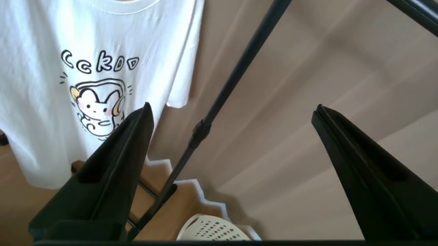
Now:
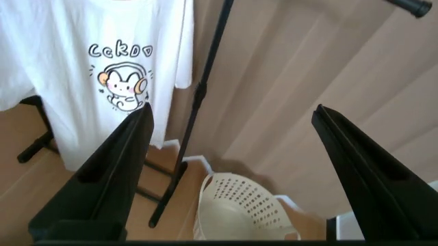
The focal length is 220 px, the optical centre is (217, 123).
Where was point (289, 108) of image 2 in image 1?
[304, 161]
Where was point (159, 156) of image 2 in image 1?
[147, 172]
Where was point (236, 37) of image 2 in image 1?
[260, 69]
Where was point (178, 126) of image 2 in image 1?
[176, 145]
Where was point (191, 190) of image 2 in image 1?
[175, 218]
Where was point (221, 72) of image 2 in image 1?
[234, 102]
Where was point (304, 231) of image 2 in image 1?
out of view
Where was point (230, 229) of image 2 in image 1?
out of view
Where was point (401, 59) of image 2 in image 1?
out of view
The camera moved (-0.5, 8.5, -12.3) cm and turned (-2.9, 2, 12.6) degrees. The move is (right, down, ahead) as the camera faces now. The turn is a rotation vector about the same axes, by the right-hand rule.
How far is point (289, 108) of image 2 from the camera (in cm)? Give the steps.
Match in image 1: (304, 161)
Lens distortion: small
Without the rotation = (304, 161) rotated by (2.9, -2, -12.6) degrees = (300, 131)
Parallax in y = 131 − 108 = 23 px
Pixels from centre = 131 − 123 = 8 px
Depth = (focal length × move down − pixels from centre × move ahead) ÷ parallax = (220 × 8.5 − 8 × (-12.3)) ÷ 23 = (1870 − (-98.4)) ÷ 23 = 1968.4 ÷ 23 = 85.6 cm
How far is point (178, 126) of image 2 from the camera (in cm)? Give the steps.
Match in image 1: (176, 145)
Lens distortion: small
Without the rotation = (176, 145) rotated by (2.9, -2, -12.6) degrees = (173, 143)
Parallax in y = 143 − 126 = 17 px
Pixels from centre = 143 − 123 = 20 px
Depth = (focal length × move down − pixels from centre × move ahead) ÷ parallax = (220 × 8.5 − 20 × (-12.3)) ÷ 17 = (1870 − (-246)) ÷ 17 = 2116 ÷ 17 = 124.5 cm
